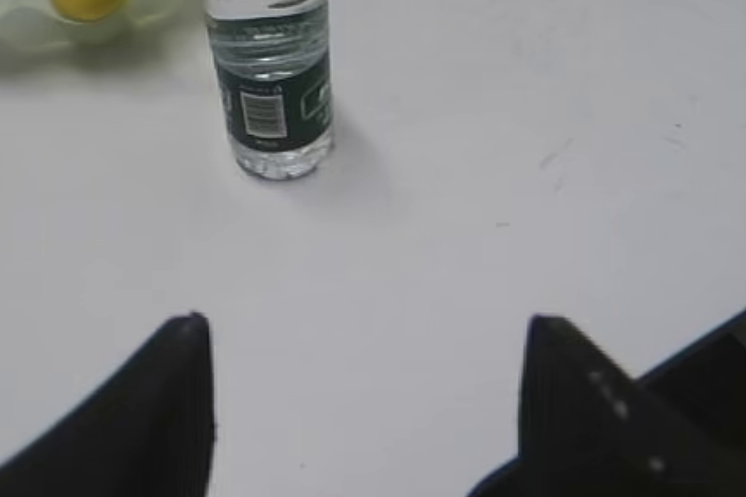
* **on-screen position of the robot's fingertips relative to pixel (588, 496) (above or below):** above
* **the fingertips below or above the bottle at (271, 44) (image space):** below
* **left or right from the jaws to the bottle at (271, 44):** left
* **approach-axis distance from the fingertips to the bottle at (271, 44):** 28.2 cm
